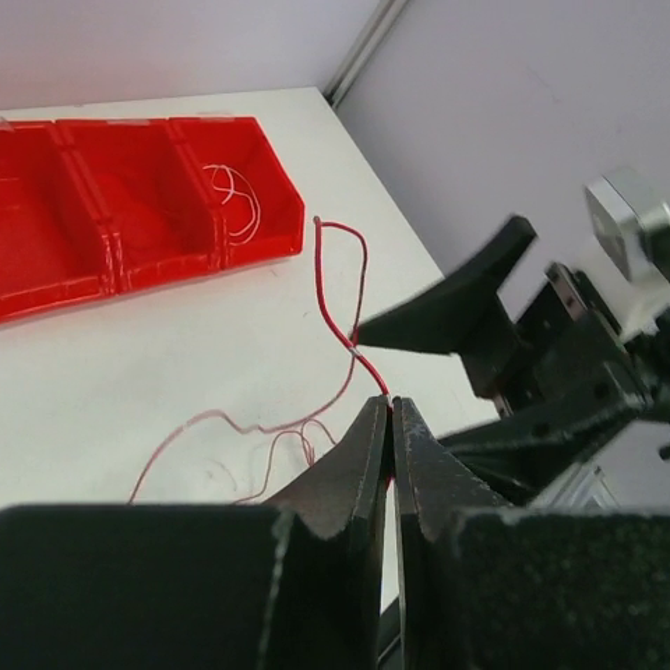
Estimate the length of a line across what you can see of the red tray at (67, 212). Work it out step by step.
Physical span ≈ 18.6 cm
Edge pixels: (122, 122), (126, 292)
Apparent span = √((126 − 122)² + (292 − 122)²) = 170 px
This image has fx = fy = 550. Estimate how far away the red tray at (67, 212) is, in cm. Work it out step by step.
Distance from the camera = focal length × physical span ÷ apparent span = 550 × 18.6 ÷ 170 = 60.2 cm
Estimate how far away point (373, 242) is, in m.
0.851
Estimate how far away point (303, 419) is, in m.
0.655
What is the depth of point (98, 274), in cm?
54.1
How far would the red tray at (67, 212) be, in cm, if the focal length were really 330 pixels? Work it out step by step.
Distance from the camera = focal length × physical span ÷ apparent span = 330 × 18.6 ÷ 170 = 36.1 cm
